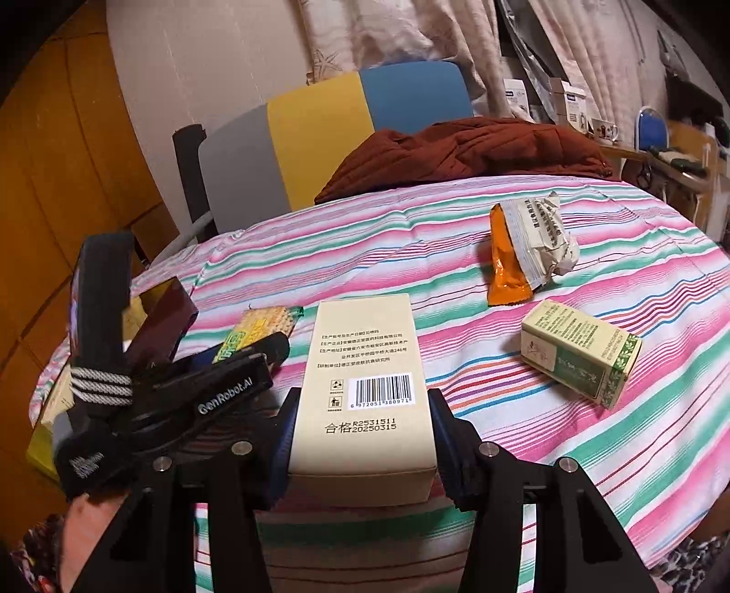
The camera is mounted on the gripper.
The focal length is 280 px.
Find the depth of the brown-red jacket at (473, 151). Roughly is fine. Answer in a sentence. The distance from the camera to the brown-red jacket at (473, 151) is 409 mm.
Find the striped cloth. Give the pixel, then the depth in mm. (456, 209), 342 mm
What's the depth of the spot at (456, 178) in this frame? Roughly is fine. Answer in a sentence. In camera coordinates, the spot at (456, 178) has a depth of 441 mm.
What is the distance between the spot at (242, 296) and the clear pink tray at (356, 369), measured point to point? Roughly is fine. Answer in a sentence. The camera can't see the clear pink tray from here.
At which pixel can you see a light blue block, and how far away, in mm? I don't see a light blue block.
